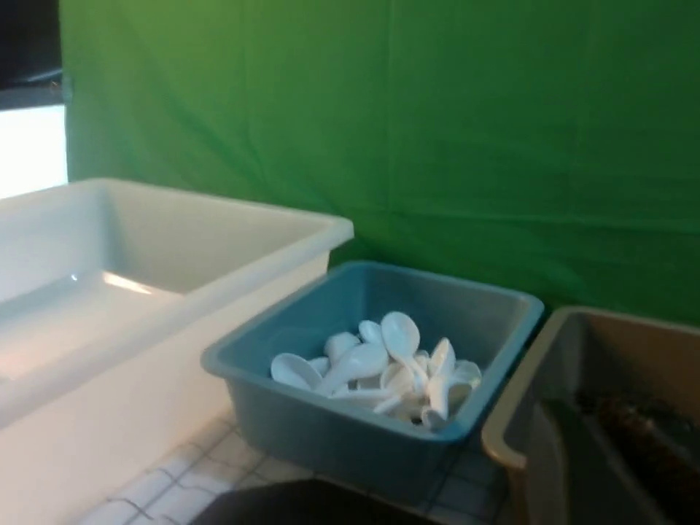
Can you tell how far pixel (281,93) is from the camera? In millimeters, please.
~762 mm.

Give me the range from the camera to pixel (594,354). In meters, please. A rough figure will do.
~0.65 m.

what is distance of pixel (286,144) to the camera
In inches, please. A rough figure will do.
~31 in.

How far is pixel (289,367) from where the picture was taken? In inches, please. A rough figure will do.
~24 in.

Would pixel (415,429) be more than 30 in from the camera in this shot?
No.

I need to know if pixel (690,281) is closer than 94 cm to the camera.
Yes.

